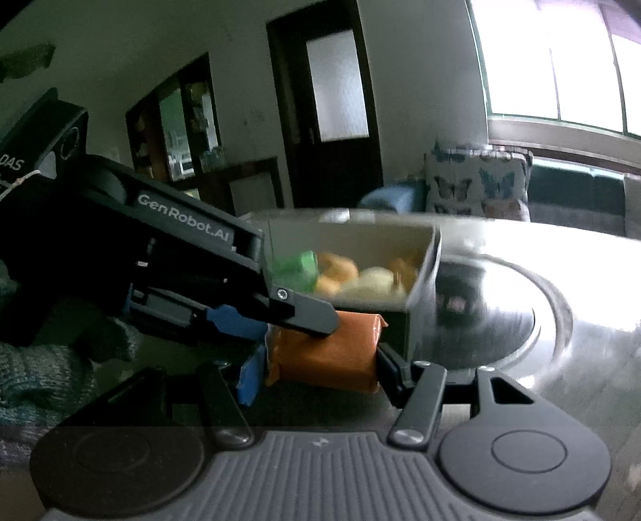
Question: Point <530, 114> — depth in feet? Digits only.
Answer: 5.7

Question: Tell me if point <218, 164> is nearer to the camera than 20ft.
Answer: yep

Question: Could you figure out which of point <448, 131> and point <107, 352> is farther away?
Answer: point <448, 131>

